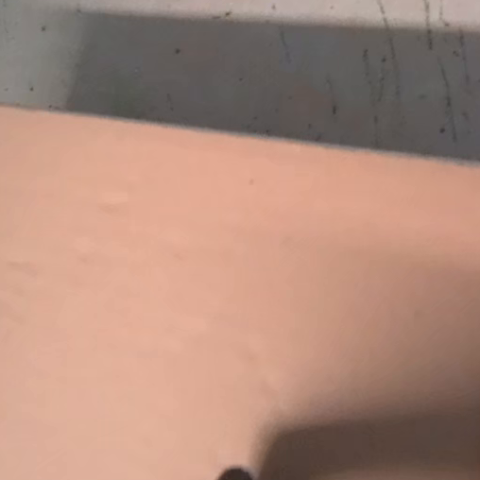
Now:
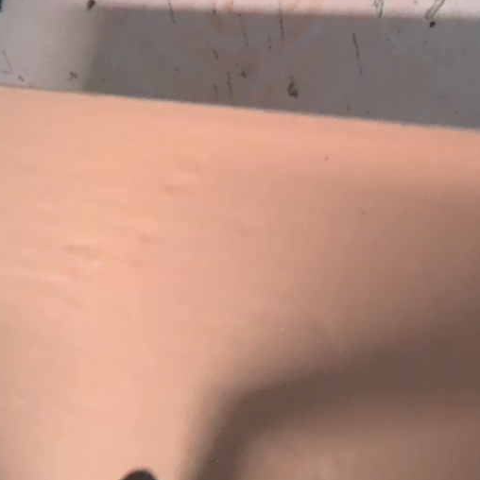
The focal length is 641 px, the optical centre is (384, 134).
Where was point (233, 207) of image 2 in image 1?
moved
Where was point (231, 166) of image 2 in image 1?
moved
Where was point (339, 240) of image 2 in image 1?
moved
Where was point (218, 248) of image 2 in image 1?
moved
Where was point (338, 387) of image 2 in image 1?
moved
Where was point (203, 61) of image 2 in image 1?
out of view
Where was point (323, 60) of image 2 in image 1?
out of view
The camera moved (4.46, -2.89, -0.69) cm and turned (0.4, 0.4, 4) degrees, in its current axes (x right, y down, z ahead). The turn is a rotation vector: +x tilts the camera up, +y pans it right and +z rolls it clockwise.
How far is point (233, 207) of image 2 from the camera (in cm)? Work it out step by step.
In image 1: it moved, so can't triangulate
Estimated depth ≈ 11.0 cm
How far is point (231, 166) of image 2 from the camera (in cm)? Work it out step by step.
In image 1: it moved, so can't triangulate
Estimated depth ≈ 11.1 cm
